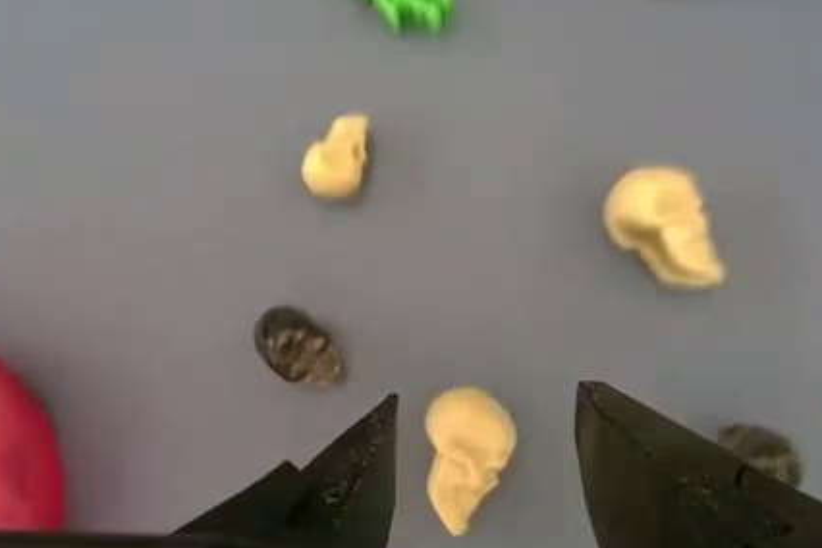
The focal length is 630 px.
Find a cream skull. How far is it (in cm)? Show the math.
Position in the image: (471, 431)
Edges: (471, 388), (471, 514)
Size in the image = 514 - 388 = 126 px
Actual size ≈ 2.9 cm
Distance = focal length · actual size / size in the image = 630 · 2.9 / 126 = 14.5 cm
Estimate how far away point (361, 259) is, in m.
0.172
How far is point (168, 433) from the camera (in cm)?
17.1
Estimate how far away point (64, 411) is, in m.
0.177
